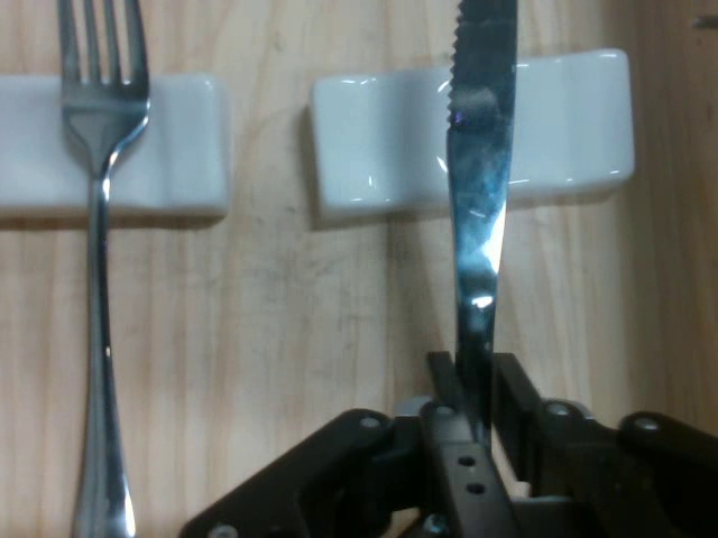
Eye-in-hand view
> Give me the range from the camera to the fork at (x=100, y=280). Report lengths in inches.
Roughly 9.1 inches
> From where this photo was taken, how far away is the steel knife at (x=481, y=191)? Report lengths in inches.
Roughly 6.7 inches
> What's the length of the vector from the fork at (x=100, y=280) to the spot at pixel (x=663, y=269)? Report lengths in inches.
Roughly 7.7 inches
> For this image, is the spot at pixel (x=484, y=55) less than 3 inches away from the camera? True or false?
False
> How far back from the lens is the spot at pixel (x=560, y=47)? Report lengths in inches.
Roughly 10.0 inches
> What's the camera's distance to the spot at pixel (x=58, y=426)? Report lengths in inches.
Roughly 9.1 inches
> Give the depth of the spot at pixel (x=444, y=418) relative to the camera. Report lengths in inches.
Roughly 5.3 inches
